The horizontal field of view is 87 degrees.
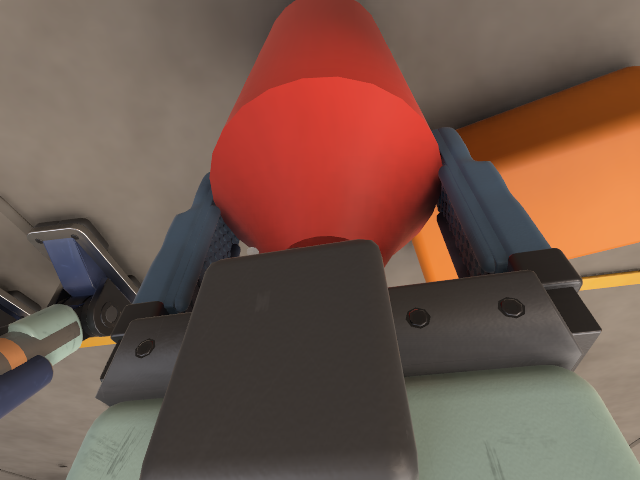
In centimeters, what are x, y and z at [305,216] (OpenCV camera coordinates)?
(-0.4, -0.7, 9.5)

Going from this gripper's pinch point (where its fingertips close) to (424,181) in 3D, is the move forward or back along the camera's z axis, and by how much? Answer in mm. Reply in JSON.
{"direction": "back", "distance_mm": 39}

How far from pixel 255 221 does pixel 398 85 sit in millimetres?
70

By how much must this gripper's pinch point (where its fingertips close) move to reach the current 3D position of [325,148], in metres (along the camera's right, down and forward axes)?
(-0.002, 0.002, -0.056)

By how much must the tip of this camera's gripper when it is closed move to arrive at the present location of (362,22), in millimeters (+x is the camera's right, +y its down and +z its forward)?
(19, -85, 22)

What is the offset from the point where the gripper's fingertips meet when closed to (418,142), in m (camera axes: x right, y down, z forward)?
(0.029, -0.003, -0.045)

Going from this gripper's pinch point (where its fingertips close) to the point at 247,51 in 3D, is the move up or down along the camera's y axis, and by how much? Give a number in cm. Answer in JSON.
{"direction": "up", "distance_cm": 12.7}

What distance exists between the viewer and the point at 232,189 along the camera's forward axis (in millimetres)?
116

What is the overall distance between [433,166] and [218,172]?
7.7cm

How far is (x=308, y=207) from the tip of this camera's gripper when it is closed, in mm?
63

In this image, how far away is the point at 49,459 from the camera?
3.759 ft

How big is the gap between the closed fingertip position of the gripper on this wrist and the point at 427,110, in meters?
0.205

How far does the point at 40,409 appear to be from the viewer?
0.830m

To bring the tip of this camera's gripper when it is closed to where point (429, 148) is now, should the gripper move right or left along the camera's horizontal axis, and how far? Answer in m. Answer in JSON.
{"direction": "right", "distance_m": 0.033}

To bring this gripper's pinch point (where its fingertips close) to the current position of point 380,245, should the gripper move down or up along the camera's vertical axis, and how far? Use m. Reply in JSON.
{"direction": "down", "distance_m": 0.031}

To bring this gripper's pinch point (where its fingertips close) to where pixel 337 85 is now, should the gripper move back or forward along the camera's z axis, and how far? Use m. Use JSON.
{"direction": "back", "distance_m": 0.054}

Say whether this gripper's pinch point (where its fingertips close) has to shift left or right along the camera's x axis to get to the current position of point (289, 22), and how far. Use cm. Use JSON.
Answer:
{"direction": "left", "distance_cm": 2.0}

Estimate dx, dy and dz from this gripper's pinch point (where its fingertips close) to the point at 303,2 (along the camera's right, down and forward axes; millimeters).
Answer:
(-14, -117, 52)

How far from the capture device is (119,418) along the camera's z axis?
0.065 m

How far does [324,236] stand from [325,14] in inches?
5.40
